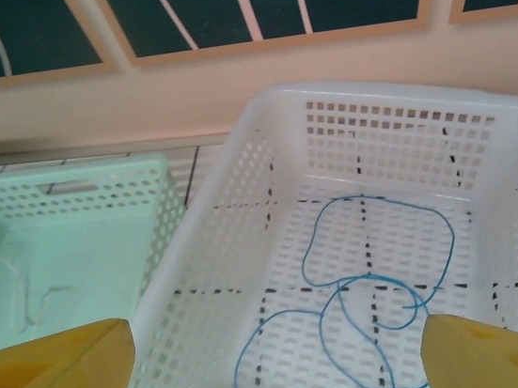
To put the white basket at [477, 156] dead centre, is aiming the camera a bit more to the right the correct fix?
Options: yes | no
Answer:
yes
If a crop mistakenly cut the part of the white basket at [477, 156] out of the photo, which half was kept, left or right?
Options: right | left
Answer:
left
